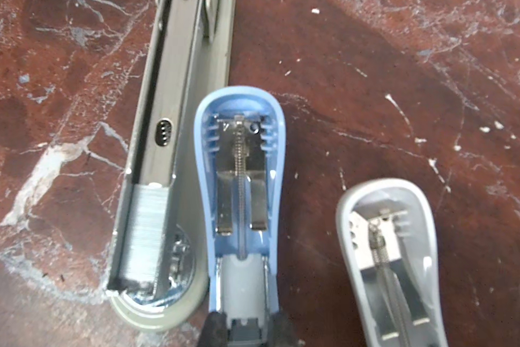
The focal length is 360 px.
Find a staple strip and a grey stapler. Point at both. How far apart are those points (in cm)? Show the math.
Staple strip: pixel (143, 233), depth: about 11.2 cm
Grey stapler: pixel (393, 270), depth: about 11.6 cm
Difference in the image plane: about 7.9 cm
Depth difference = 11.6 - 11.2 = 0.4 cm
Straight-line distance = sqrt(difference in the image plane^2 + depth difference^2) = sqrt(7.9^2 + 0.4^2) = 7.9 cm
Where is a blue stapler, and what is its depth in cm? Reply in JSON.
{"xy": [240, 187], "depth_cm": 11.9}
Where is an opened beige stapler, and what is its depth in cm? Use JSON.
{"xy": [186, 21], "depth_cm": 13.5}
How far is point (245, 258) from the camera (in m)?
0.119
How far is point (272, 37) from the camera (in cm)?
16.2
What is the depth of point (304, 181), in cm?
14.4
